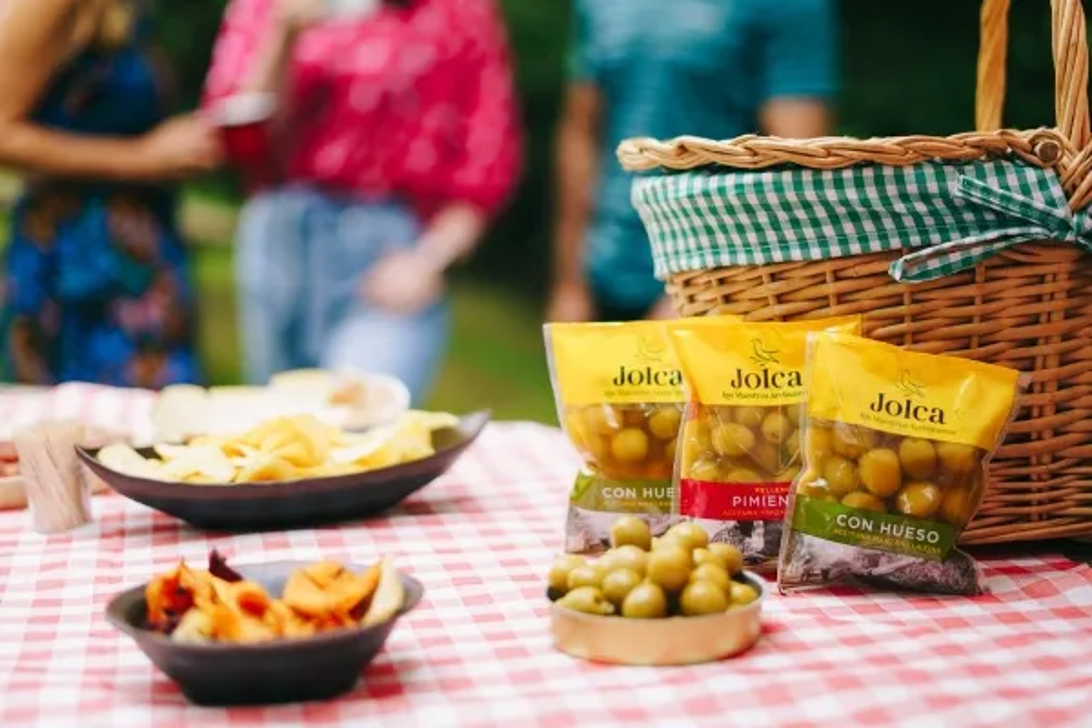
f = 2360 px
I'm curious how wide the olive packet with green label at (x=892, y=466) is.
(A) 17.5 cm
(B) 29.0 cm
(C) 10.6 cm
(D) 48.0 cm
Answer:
(C) 10.6 cm
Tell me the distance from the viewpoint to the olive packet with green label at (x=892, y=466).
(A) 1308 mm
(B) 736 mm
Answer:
(A) 1308 mm
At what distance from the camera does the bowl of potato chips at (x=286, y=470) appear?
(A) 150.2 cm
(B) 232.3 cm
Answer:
(A) 150.2 cm
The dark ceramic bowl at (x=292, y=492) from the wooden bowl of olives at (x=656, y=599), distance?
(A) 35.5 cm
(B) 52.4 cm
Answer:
(A) 35.5 cm
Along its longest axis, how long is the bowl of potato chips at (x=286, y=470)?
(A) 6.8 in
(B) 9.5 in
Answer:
(B) 9.5 in
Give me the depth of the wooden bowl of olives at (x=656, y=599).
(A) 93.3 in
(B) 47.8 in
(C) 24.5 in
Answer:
(B) 47.8 in
